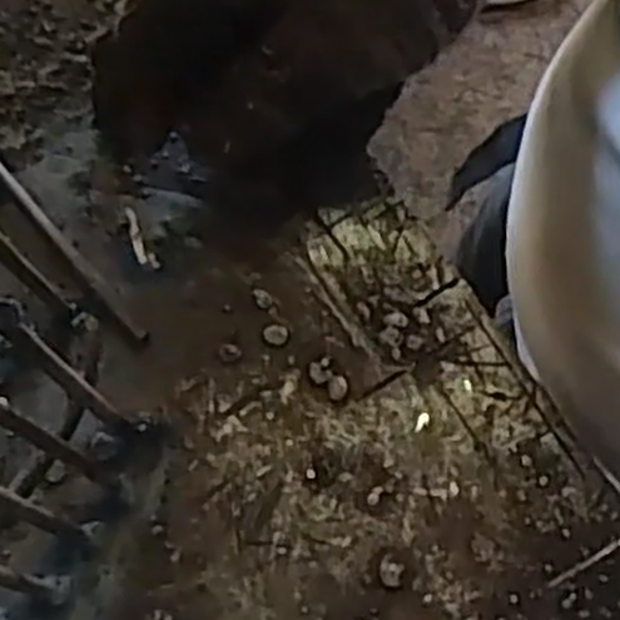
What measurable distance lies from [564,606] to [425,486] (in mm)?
56

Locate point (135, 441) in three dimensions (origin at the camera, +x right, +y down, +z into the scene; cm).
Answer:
(-5.6, 4.2, 32.1)

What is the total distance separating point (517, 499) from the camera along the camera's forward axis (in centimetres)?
31.7

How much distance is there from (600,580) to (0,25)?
292 mm

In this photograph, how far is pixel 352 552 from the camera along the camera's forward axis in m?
0.31

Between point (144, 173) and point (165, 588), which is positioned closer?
point (165, 588)

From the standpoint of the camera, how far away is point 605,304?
0.29 metres

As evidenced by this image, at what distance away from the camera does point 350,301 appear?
343mm

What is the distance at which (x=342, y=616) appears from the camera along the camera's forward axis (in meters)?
0.30

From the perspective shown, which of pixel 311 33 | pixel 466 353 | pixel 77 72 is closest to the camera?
pixel 311 33

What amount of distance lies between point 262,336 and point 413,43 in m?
0.11

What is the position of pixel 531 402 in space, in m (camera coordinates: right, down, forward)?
(0.073, 0.031, 0.329)

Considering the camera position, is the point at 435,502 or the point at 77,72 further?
the point at 77,72

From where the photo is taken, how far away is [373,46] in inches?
11.89

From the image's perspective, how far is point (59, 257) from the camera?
13.57 inches

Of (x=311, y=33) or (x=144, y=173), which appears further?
(x=144, y=173)

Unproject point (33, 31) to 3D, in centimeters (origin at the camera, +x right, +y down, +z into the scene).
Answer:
(-10.4, -10.4, 38.3)

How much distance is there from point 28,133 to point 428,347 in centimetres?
16.5

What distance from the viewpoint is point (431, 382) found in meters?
0.33

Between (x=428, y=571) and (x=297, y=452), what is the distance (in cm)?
5.6

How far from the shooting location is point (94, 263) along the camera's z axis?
34.7 cm

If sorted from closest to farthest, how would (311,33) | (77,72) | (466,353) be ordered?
1. (311,33)
2. (466,353)
3. (77,72)

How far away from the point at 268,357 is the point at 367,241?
5.5 cm
